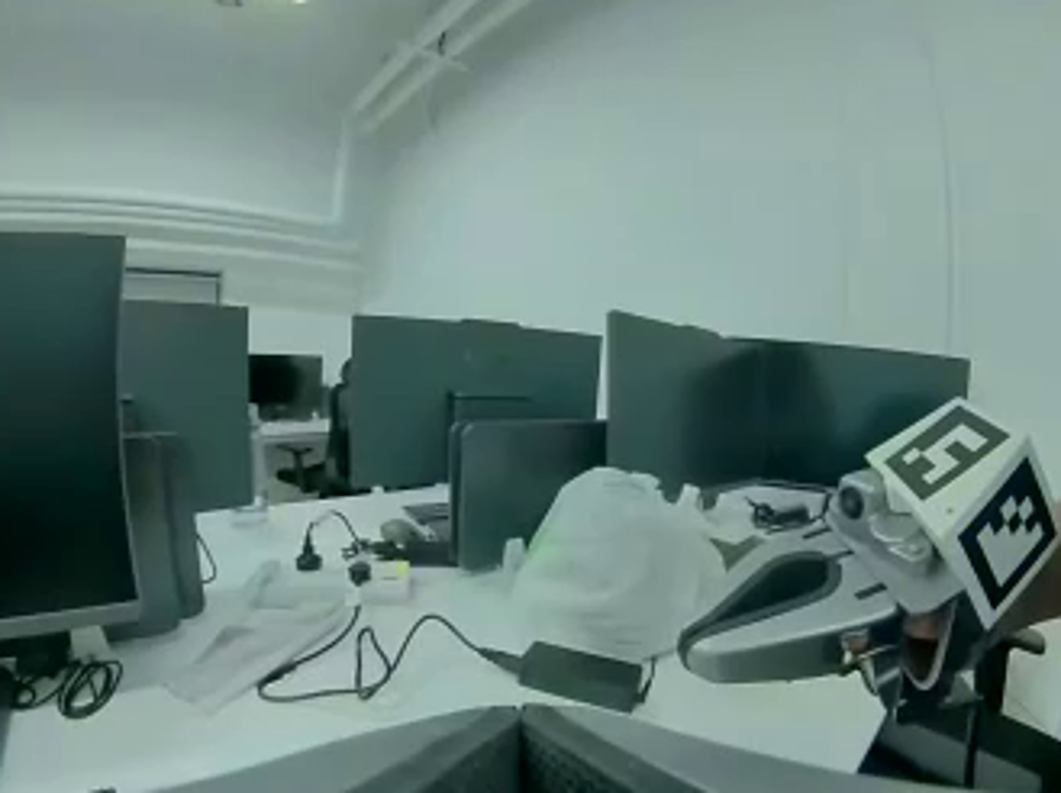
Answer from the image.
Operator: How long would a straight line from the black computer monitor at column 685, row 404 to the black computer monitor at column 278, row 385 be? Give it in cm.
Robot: 309.9
